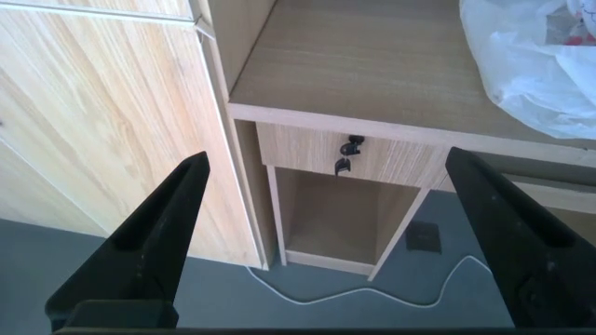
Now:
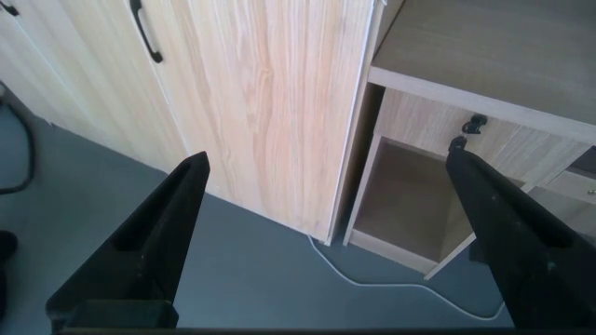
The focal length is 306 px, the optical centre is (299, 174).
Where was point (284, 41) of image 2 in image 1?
[125, 90]
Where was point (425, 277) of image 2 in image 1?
[368, 279]
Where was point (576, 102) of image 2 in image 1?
[440, 108]
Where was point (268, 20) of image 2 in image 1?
[97, 70]
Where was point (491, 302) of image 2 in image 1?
[432, 288]
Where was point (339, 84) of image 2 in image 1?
[203, 125]
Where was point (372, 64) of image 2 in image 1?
[230, 101]
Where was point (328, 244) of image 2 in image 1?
[266, 269]
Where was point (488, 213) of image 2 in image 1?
on the gripper
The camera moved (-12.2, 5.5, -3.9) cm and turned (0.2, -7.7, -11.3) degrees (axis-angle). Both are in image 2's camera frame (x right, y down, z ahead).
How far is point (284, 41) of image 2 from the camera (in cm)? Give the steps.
In image 1: (125, 90)
Lens distortion: small
Without the rotation = (125, 90) rotated by (-0.2, 7.7, 11.3) degrees = (194, 69)
Parallax in x = 194 - 284 = -90 px
Pixels from centre = 194 - 299 = -105 px
Depth = (focal length * move right - pixels from centre * move ahead) / parallax = (306 * (-12.2) - (-105) * (-3.9)) / (-90) = (-3733.2 - 409.5) / (-90) = -4142.7 / (-90) = 46.0 cm
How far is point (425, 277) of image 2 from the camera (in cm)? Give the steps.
In image 1: (368, 279)
Lens distortion: small
Without the rotation = (368, 279) rotated by (-0.2, 7.7, 11.3) degrees = (389, 300)
Parallax in x = 389 - 425 = -36 px
Pixels from centre = 389 - 299 = 90 px
Depth = (focal length * move right - pixels from centre * move ahead) / parallax = (306 * (-12.2) - 90 * (-3.9)) / (-36) = (-3733.2 - (-351)) / (-36) = -3382.2 / (-36) = 93.9 cm
